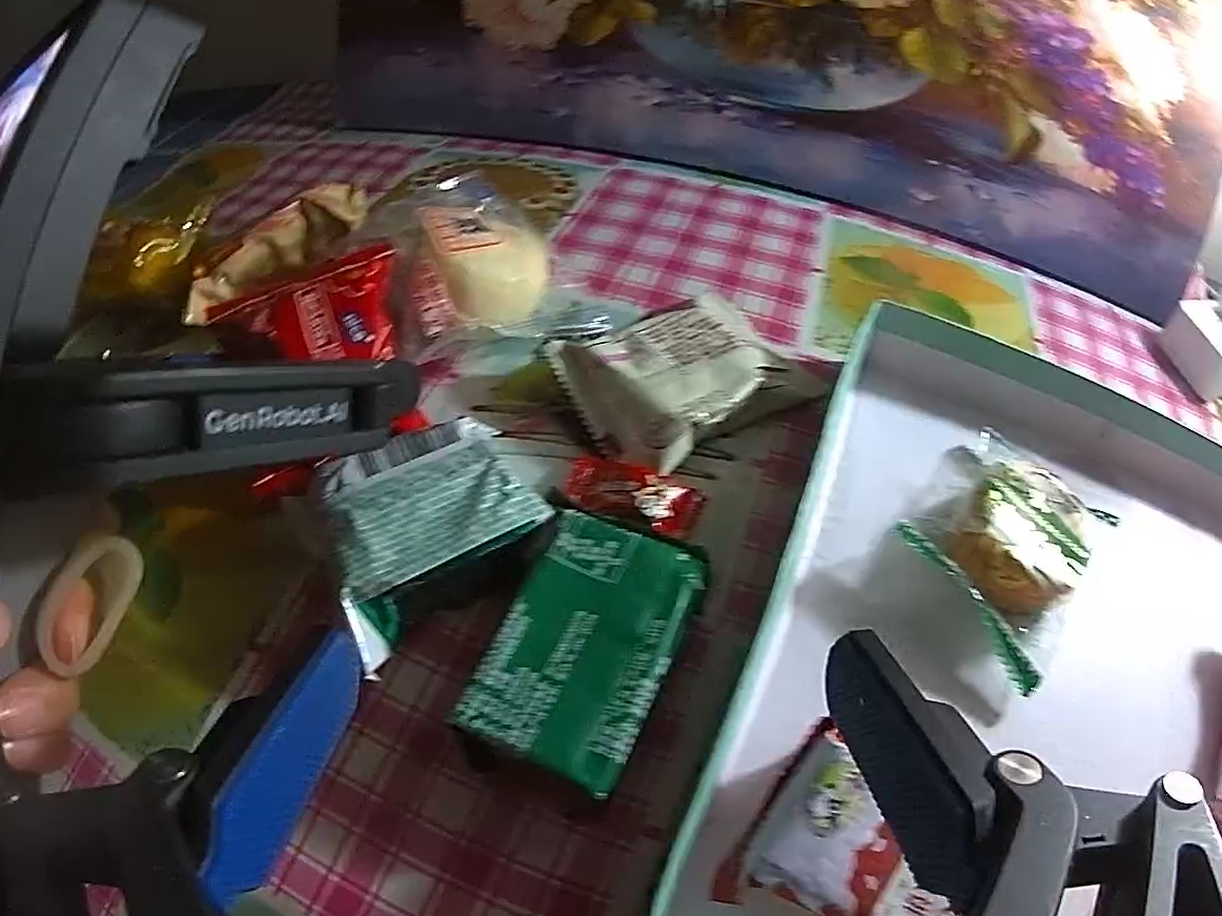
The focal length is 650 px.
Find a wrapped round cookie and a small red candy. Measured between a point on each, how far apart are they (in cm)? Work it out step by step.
Wrapped round cookie: pixel (1007, 542), depth ≈ 16.2 cm
Small red candy: pixel (634, 494), depth ≈ 19.0 cm
Gap in the image plane ≈ 11.2 cm
Depth gap = 19.0 - 16.2 = 2.8 cm
Total distance = sqrt(gap in the image plane^2 + depth gap^2) = sqrt(11.2^2 + 2.8^2) = 11.5 cm
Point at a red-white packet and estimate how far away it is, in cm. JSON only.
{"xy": [829, 857], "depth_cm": 11.2}
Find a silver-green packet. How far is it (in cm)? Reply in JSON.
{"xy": [440, 521], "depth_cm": 17.3}
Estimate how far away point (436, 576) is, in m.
0.165
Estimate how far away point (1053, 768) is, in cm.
13.6
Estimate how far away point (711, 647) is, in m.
0.176
